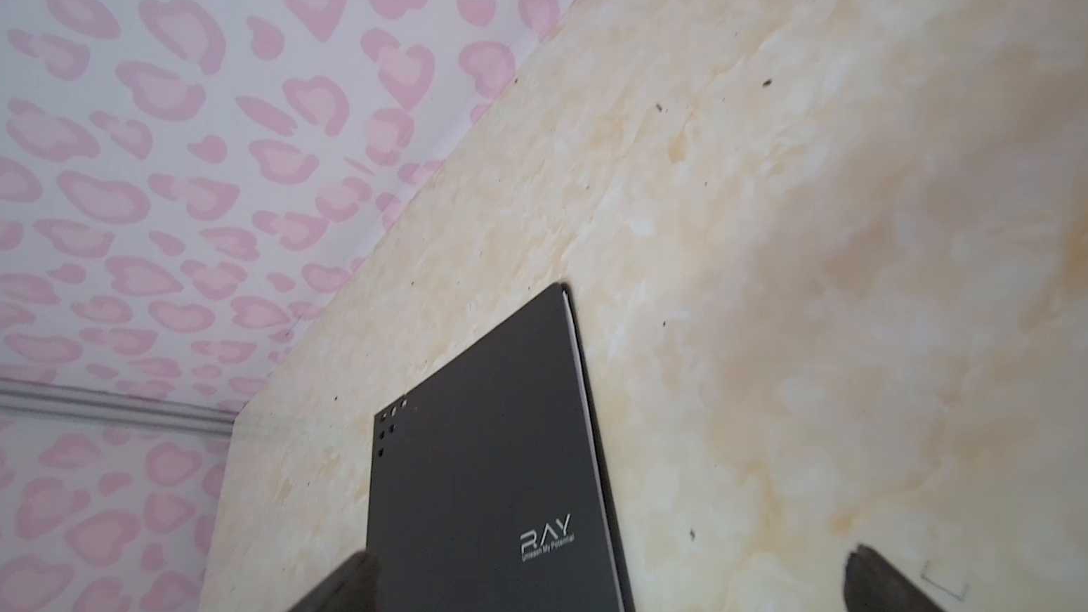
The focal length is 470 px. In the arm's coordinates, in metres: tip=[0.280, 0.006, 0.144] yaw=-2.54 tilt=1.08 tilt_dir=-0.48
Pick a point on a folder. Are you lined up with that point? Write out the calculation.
Folder: at (477, 504)
Going straight down, the gripper lands at: (828, 553)
Gap right in the image ≈ -0.224 m
Gap up in the image ≈ 0.025 m
Image right, in the arm's axes = (cos(yaw), sin(yaw)) = (cos(-2.54), sin(-2.54)) = (-0.824, -0.566)
Image up, in the arm's axes = (-sin(yaw), cos(yaw)) = (0.566, -0.824)
Move = gap right × image right + gap up × image up = -0.224 × (-0.824, -0.566) + 0.025 × (0.566, -0.824) = (0.199, 0.106) m
New position = tip + move = (0.280, 0.006) + (0.199, 0.106) = (0.479, 0.112) m
Distance to move = √(0.199² + 0.106²) = 0.225 m
Lined up (within 0.02 m)? 0.225 ≥ 0.02, so no
